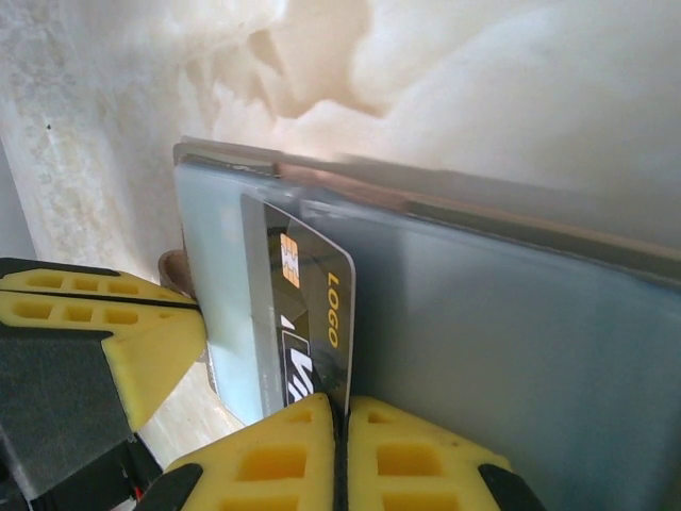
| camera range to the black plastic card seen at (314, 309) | 94 millimetres |
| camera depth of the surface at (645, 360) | 53 millimetres |
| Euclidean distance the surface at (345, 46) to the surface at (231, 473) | 79 millimetres |
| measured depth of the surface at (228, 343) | 142 millimetres |
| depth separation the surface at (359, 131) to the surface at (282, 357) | 27 millimetres |
